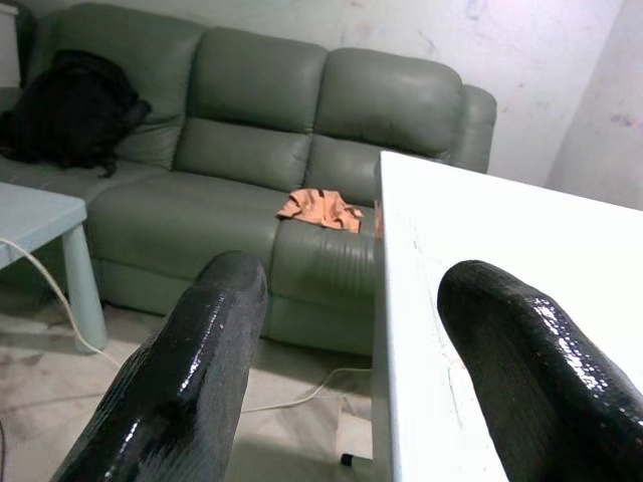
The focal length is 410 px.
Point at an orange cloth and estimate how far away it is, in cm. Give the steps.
Pixel: (318, 210)
Edges: (287, 199), (362, 216)
Apparent size = √((362 - 287)² + (216 - 199)²) = 77 px
Real size ≈ 24.1 cm
Depth = focal length × real size / apparent size = 410 × 24.1 / 77 = 128.3 cm
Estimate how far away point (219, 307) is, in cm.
7.2
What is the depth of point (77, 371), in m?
1.056
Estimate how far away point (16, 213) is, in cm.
89.1
